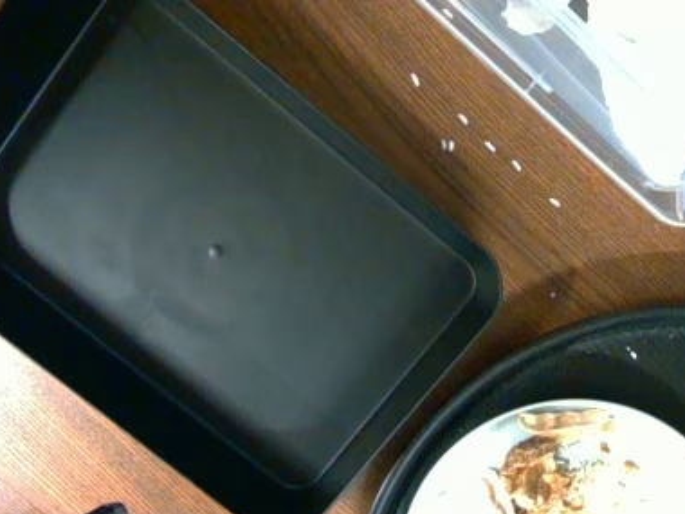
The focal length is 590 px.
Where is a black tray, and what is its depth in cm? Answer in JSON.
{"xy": [128, 199], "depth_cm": 32.2}
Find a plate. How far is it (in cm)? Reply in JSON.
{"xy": [669, 493], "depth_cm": 33.1}
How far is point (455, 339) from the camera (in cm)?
32.5
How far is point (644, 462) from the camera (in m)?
0.330
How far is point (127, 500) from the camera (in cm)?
34.6
